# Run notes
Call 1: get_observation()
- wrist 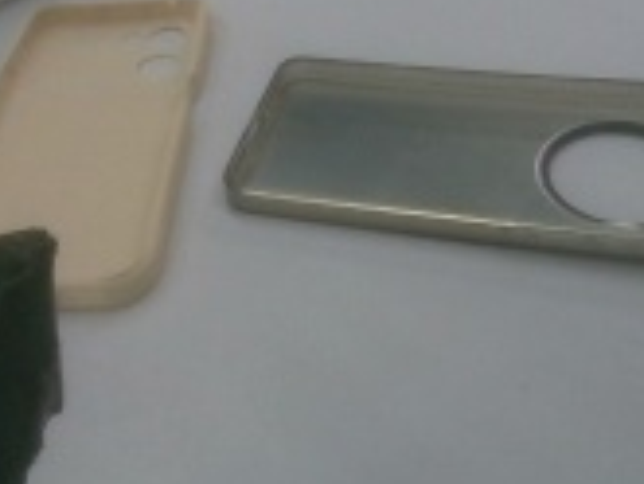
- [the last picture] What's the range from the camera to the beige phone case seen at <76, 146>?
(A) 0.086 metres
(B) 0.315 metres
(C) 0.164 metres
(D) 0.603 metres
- B
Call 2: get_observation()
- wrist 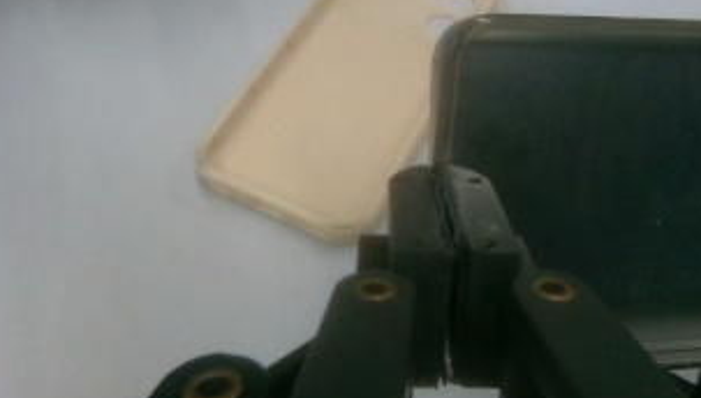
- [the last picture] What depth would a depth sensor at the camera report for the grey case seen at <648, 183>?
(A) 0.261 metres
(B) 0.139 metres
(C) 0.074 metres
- B
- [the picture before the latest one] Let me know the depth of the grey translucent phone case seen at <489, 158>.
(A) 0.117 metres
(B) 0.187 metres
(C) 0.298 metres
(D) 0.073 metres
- C
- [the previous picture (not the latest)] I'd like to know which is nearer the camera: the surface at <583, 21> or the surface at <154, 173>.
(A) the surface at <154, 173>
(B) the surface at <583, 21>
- A
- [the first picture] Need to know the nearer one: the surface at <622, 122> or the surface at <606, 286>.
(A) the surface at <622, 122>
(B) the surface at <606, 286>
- B
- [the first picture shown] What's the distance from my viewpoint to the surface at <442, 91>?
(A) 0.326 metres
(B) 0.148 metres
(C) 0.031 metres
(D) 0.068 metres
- A
